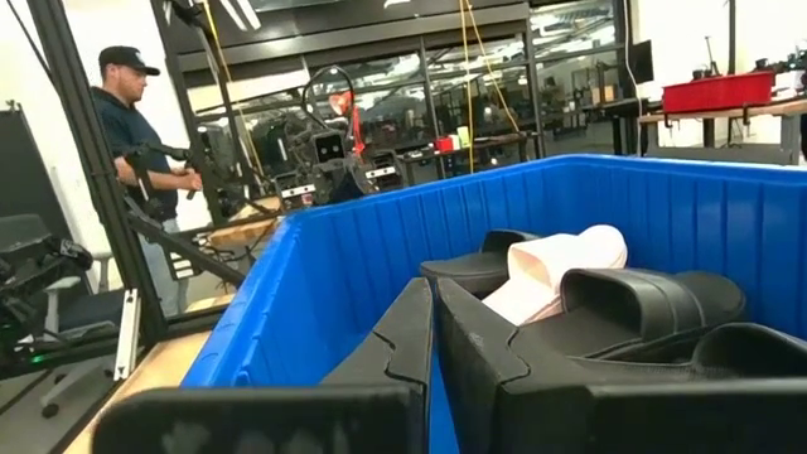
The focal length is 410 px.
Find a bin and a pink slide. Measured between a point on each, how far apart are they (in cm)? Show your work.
Bin: pixel (708, 216), depth ≈ 37.8 cm
Pink slide: pixel (525, 300), depth ≈ 45.1 cm
Offset in the image plane ≈ 17.5 cm
Depth offset = 45.1 - 37.8 = 7.3 cm
Total distance = √(offset in the image plane² + depth offset²) = √(17.5² + 7.3²) = 19.0 cm
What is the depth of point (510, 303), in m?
0.460
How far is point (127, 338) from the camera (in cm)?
69.9
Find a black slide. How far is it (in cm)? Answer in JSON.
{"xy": [477, 270], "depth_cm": 53.6}
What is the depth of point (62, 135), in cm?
292.6
